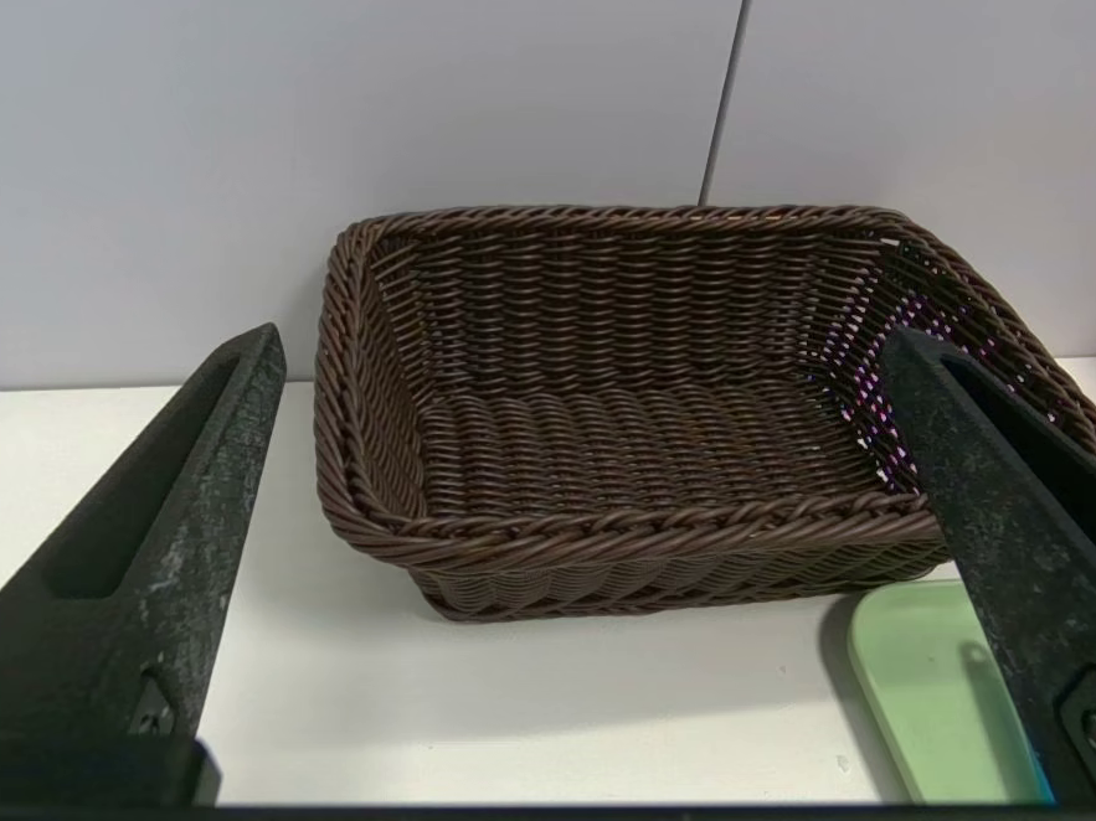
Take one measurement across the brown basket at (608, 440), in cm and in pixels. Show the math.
Real size ≈ 18.8 cm
Edges: (709, 209), (729, 602)
Apparent size = √((729 − 709)² + (602 − 209)²) = 394 px
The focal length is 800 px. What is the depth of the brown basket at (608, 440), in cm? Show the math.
Distance from the camera = focal length × real size ÷ apparent size = 800 × 18.8 ÷ 394 = 38.2 cm
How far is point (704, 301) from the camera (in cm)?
42.4
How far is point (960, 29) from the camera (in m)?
0.364
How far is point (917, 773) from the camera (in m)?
0.294
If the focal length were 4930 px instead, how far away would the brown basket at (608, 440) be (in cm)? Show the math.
Distance from the camera = focal length × real size ÷ apparent size = 4930 × 18.8 ÷ 394 = 235.2 cm
